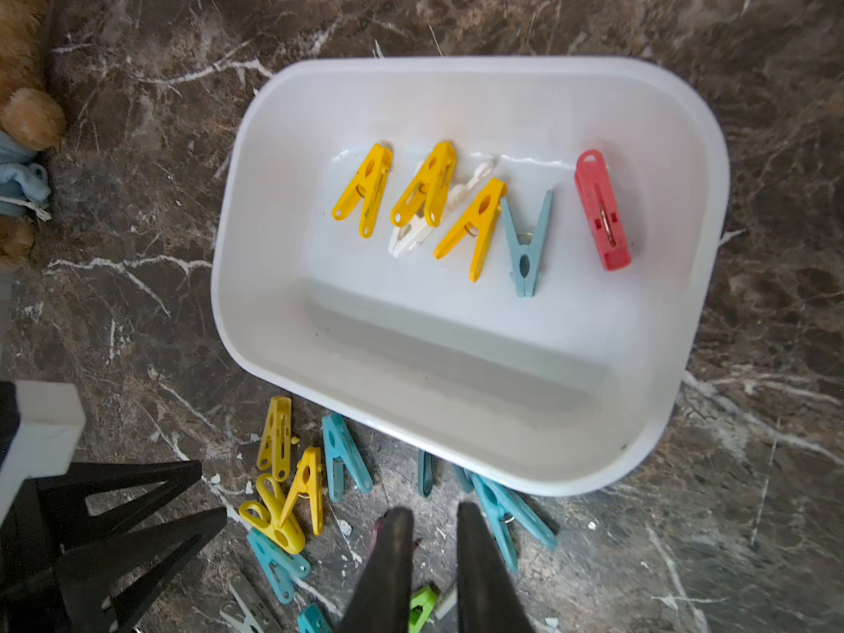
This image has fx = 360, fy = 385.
Measured along its longest side, the white storage box is about 24.3 centimetres.
